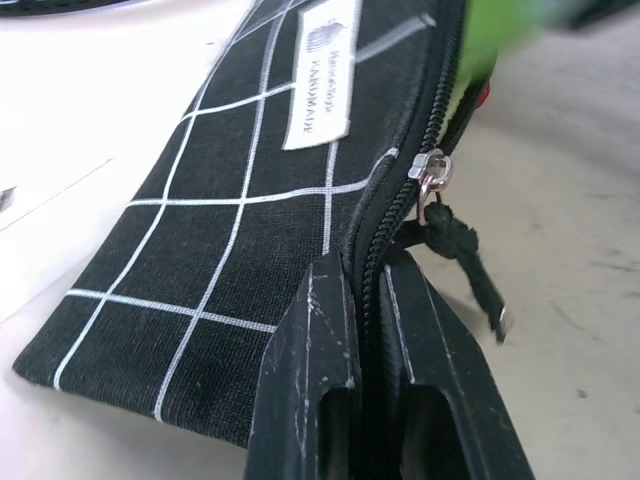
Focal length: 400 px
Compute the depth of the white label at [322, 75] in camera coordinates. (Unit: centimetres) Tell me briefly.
The depth of the white label at [322, 75] is 13.7 centimetres.

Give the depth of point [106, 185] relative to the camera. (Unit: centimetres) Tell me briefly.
In this image, the depth of point [106, 185] is roughly 18.3 centimetres.

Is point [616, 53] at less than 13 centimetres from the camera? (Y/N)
N

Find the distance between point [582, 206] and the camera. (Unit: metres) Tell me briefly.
The distance between the lens and point [582, 206] is 0.155 metres.

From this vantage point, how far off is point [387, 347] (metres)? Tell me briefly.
In camera coordinates, point [387, 347] has a depth of 0.067 metres.

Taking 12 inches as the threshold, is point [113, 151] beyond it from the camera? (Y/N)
N

